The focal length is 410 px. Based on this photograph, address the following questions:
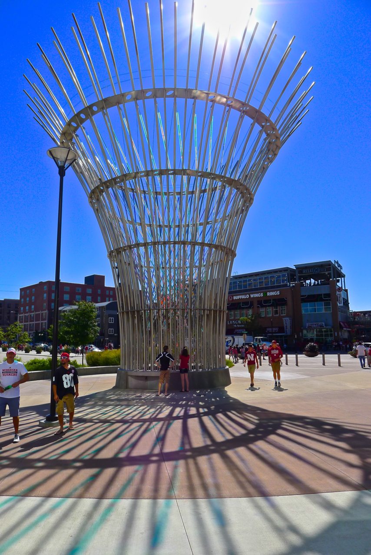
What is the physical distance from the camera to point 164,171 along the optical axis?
12.8m

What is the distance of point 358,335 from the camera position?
70.8 m

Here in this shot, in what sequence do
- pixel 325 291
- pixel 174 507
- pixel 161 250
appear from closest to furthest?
pixel 174 507, pixel 161 250, pixel 325 291

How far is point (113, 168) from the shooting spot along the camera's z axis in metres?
13.2

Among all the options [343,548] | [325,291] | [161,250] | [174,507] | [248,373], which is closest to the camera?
[343,548]

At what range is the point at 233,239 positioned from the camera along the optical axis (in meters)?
13.9

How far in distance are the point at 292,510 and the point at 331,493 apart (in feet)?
2.35

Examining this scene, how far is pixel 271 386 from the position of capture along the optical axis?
14.3 meters

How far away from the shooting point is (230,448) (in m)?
6.34

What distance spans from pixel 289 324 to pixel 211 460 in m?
56.4

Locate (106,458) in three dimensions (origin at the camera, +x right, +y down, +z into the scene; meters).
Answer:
(-1.14, 2.63, 5.96)

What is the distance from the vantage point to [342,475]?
5.07m

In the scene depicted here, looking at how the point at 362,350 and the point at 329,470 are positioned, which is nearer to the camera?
the point at 329,470

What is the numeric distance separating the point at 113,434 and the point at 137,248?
22.8 ft

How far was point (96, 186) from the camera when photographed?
13.3 metres

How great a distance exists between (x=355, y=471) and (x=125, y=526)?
10.0ft

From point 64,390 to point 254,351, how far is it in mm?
9054

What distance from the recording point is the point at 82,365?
22.5m

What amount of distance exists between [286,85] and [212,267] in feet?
19.5

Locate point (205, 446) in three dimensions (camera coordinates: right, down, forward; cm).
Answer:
(31, 269, 651)

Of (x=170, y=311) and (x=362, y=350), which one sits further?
(x=362, y=350)

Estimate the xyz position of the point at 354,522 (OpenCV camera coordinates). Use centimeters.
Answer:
(155, 225, 377)

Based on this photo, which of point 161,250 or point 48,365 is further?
point 48,365
